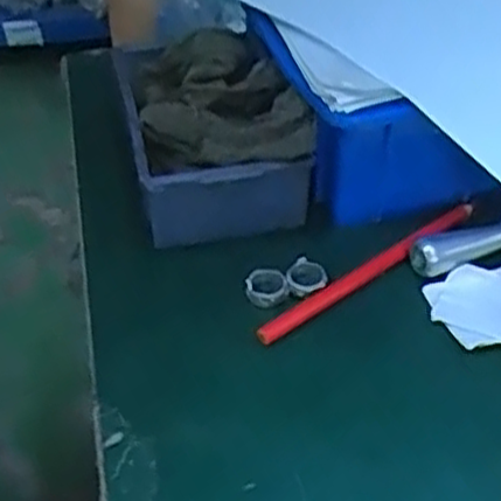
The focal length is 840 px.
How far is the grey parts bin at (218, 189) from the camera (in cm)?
49.4
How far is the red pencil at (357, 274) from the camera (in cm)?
44.9
